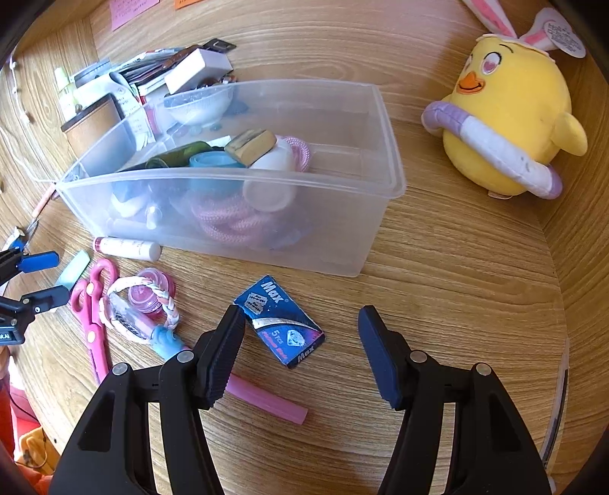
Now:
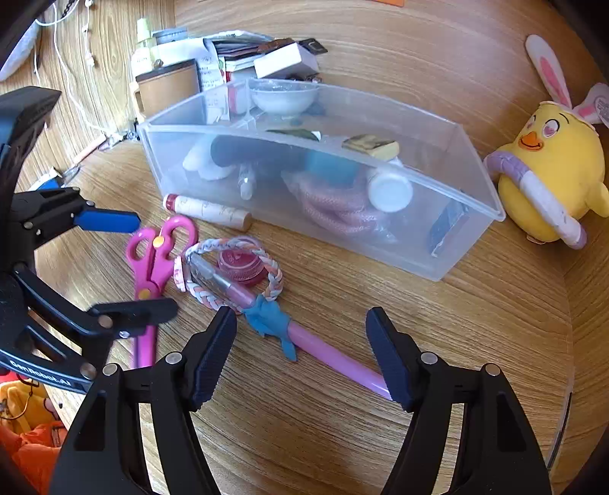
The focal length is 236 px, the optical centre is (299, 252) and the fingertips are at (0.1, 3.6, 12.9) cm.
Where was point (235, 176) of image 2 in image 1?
[144, 209]
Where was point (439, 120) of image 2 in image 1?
[353, 86]
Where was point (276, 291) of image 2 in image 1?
[174, 319]
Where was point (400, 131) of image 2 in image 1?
[315, 107]
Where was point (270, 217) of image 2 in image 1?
[177, 241]
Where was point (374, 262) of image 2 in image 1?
[276, 269]
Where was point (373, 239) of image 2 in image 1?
[269, 244]
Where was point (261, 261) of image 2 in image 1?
[155, 294]
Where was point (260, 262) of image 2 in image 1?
[155, 294]
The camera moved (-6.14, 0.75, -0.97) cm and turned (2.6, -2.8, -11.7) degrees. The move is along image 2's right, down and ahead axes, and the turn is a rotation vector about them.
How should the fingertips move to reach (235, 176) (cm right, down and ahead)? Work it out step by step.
Same point in image 1: (144, 209)
Lens distortion: too large to triangulate
Depth by eye ≈ 14.8 cm
Right of the camera ≈ -4.3 cm
Down from the camera ≈ -5.1 cm
From the fingertips = (right, down, depth) − fingertips = (-4.3, -5.1, 14.8) − (0.1, 3.6, 12.9) = (-4.4, -8.7, 1.9) cm
Between the fingers? no
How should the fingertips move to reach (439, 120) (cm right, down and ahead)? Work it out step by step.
Same point in image 1: (353, 86)
Lens distortion: too large to triangulate
Depth by eye ≈ 18.1 cm
Right of the camera ≈ 14.2 cm
Down from the camera ≈ -13.5 cm
From the fingertips = (right, down, depth) − fingertips = (14.2, -13.5, 18.1) − (0.1, 3.6, 12.9) = (14.1, -17.1, 5.2) cm
Between the fingers? no
